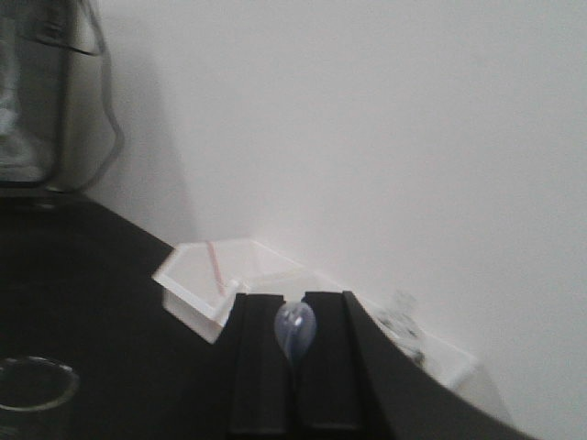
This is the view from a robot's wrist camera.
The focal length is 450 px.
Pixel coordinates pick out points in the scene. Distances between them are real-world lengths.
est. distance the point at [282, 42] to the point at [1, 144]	69.1 centimeters
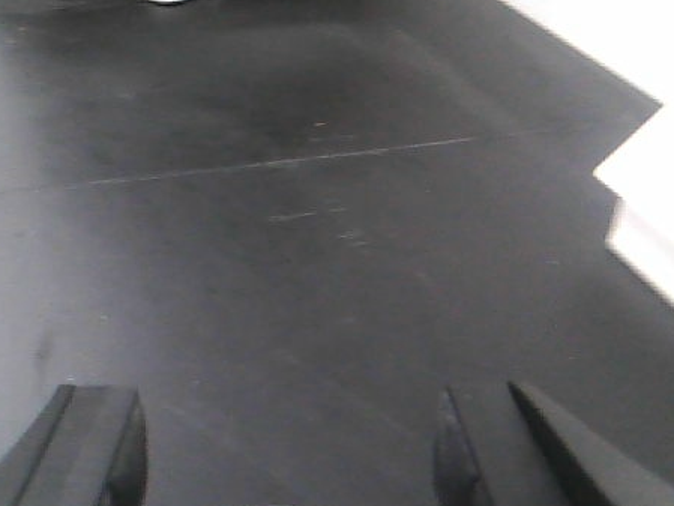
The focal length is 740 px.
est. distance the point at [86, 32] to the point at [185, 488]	50.8 centimeters
